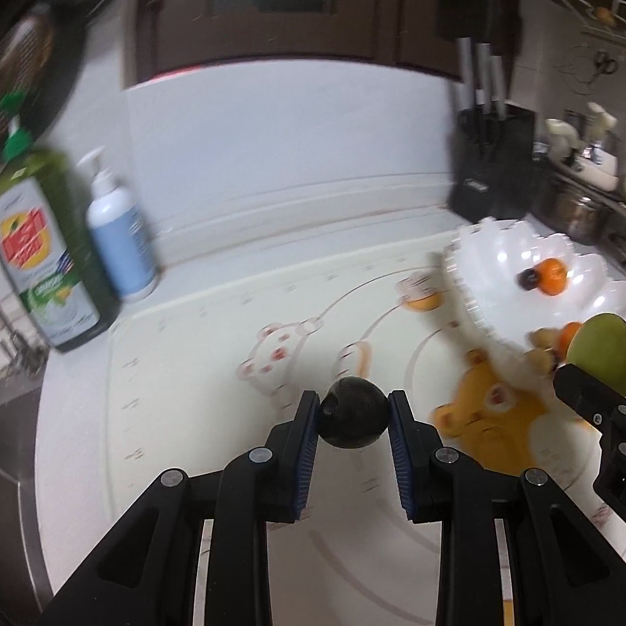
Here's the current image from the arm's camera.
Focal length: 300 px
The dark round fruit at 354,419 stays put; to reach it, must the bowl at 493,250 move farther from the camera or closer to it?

closer

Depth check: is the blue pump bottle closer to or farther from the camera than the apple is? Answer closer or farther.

farther

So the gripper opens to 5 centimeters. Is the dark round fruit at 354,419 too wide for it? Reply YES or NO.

NO

